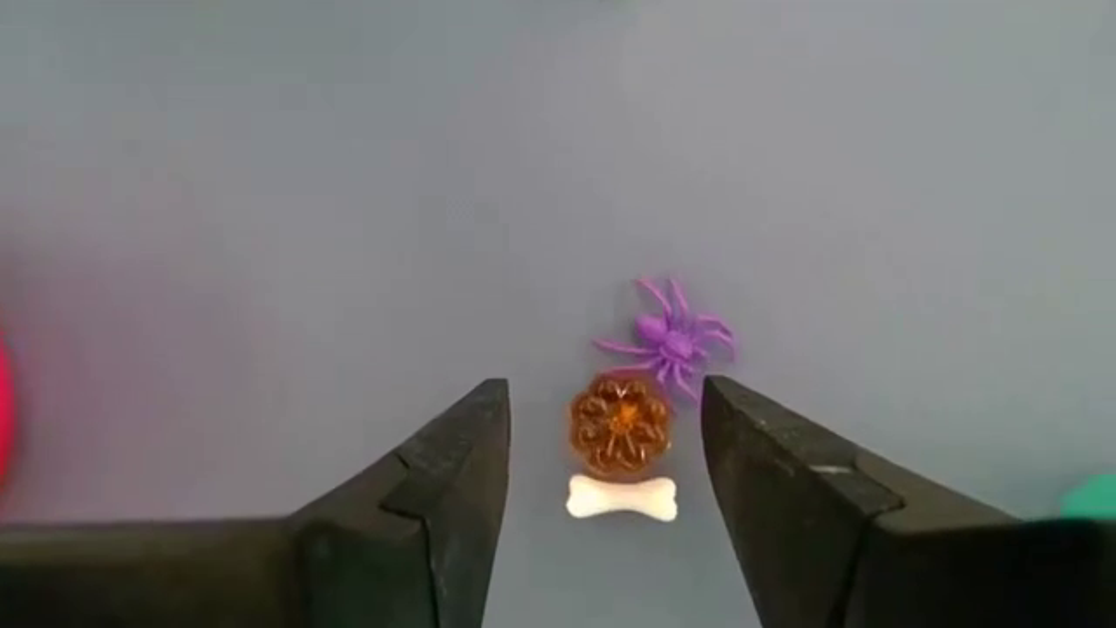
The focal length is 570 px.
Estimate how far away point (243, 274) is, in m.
0.14
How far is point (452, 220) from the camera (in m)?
0.14
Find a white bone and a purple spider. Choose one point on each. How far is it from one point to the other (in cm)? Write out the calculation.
White bone: at (598, 498), depth ~ 12.9 cm
Purple spider: at (675, 332), depth ~ 13.8 cm
Difference in the image plane ~ 4.2 cm
Depth difference = 13.8 - 12.9 = 0.9 cm
Total distance = sqrt(difference in the image plane**2 + depth difference**2) = sqrt(4.2**2 + 0.9**2) = 4.3 cm
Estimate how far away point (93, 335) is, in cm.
14.1
